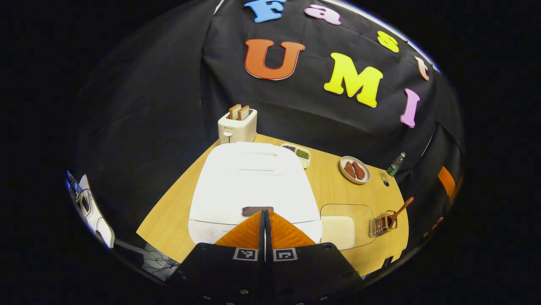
Distance of the plate at (x=355, y=170) from the lens?
Around 53.4 cm

The point at (x=334, y=148) or the toaster at (x=237, y=126): which one is farther away from the camera?
The point at (x=334, y=148)

Does the point at (x=173, y=109) appear closer to the camera than the point at (x=353, y=224) in this picture?
No

The point at (x=369, y=92) is how far from the camera?
Around 51.4 cm

Give me the depth of the point at (x=290, y=79).
Around 57.9 cm

